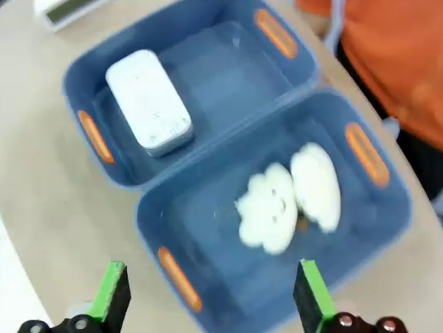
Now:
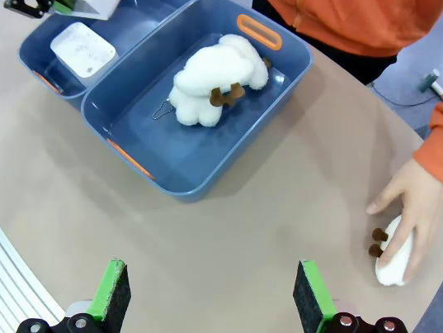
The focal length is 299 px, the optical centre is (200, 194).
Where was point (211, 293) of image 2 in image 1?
out of view
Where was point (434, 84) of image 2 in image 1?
out of view
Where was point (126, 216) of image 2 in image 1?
[160, 311]
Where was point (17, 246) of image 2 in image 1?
[37, 295]
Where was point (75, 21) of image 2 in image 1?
[143, 46]
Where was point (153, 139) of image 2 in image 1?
[208, 241]
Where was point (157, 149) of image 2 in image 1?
[210, 254]
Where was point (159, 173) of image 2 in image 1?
[206, 283]
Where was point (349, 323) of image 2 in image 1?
on the gripper
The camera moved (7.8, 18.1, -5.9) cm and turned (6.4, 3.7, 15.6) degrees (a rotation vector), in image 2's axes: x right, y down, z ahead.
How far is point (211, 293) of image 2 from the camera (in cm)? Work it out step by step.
In image 1: out of view, so can't triangulate
Depth ≈ 39.0 cm
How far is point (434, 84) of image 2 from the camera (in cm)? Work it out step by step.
In image 1: out of view, so can't triangulate
Depth ≈ 127.8 cm
